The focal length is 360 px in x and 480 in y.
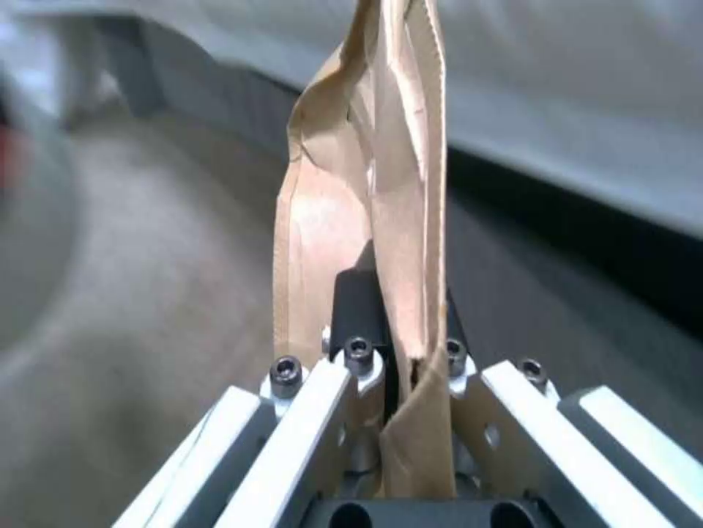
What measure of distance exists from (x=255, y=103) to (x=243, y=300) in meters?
0.311

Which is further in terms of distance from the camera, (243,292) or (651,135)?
(243,292)

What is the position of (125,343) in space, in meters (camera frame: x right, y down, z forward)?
(-0.297, 0.077, 0.458)

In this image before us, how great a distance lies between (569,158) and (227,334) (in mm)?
406

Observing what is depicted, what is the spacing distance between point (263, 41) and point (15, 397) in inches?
16.80

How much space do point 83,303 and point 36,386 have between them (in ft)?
0.323

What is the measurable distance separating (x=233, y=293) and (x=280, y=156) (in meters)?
0.254

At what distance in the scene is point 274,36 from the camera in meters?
0.330

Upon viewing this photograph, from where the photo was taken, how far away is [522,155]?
24.1 cm

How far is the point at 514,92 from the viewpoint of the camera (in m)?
0.232

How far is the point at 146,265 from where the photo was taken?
1.747 feet

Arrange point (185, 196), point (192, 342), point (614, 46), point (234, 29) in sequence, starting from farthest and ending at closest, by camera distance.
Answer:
point (185, 196) > point (192, 342) > point (234, 29) > point (614, 46)

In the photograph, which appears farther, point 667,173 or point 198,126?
point 198,126

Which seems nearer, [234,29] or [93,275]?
[234,29]

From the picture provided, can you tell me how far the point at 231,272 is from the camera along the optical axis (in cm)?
52.3

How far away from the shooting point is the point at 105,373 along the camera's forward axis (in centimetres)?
43.6

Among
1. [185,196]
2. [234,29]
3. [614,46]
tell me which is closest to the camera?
[614,46]

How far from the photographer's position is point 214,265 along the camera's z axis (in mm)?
532

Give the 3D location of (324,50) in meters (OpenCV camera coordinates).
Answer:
(-0.026, -0.137, 0.306)

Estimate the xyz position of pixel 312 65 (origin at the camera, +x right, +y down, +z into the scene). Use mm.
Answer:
(-39, -136, 326)

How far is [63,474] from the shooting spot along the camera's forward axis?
1.232 feet

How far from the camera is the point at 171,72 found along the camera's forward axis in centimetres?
75.4

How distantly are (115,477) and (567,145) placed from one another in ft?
1.545
